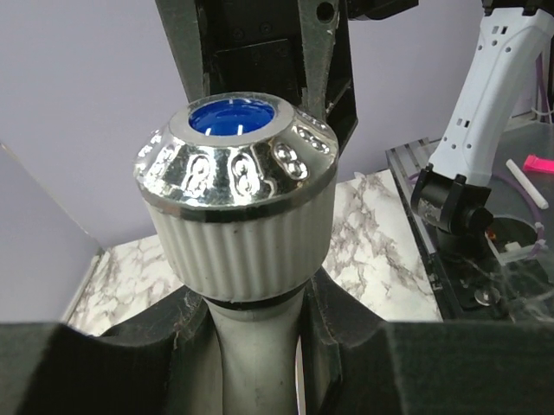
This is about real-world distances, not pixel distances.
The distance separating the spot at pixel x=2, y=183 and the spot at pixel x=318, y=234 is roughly 905 mm.
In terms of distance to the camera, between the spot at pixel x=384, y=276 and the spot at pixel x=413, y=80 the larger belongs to the spot at pixel x=413, y=80.
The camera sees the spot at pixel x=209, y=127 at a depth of 63 mm.
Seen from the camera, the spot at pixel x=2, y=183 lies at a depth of 768 mm.
